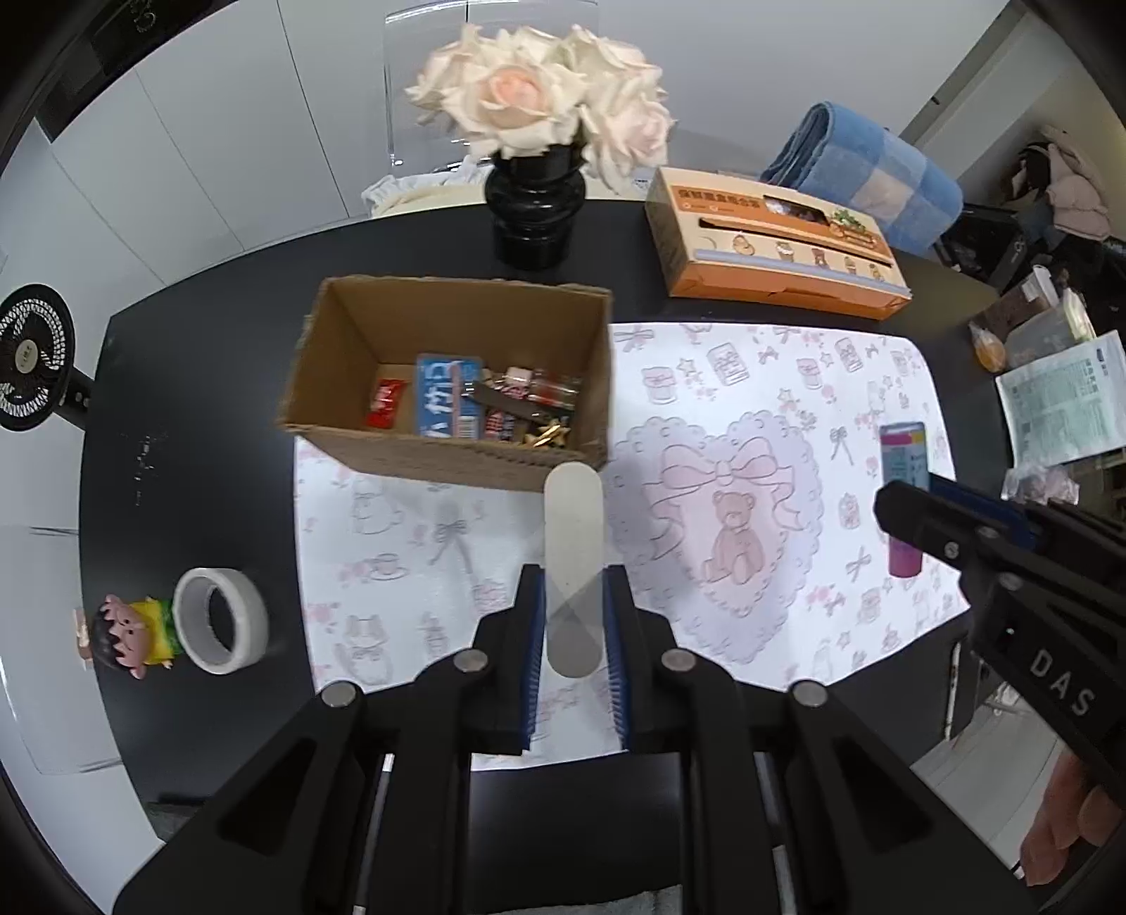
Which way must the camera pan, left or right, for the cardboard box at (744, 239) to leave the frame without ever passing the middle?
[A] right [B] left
B
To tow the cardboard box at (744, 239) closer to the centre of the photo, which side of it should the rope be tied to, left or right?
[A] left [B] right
A
